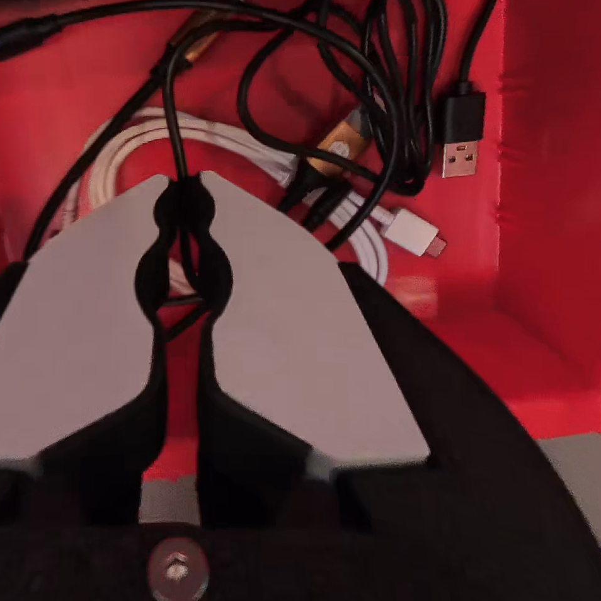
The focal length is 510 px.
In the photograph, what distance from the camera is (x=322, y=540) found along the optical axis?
0.058m

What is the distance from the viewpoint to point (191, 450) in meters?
0.166

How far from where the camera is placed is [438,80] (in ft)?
0.582

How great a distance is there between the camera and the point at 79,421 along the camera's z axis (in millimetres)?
65

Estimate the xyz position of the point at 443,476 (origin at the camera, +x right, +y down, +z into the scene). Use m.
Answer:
(0.015, 0.020, 0.071)

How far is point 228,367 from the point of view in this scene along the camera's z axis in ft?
0.251

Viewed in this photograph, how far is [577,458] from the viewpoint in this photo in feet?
0.866

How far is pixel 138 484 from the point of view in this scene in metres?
0.225

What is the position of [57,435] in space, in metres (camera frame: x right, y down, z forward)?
(-0.032, 0.017, 0.063)

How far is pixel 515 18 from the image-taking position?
16.8 cm

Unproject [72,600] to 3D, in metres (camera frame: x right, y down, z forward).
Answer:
(-0.022, 0.027, 0.048)

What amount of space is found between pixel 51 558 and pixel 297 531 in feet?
0.081

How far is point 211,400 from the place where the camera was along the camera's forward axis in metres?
0.072
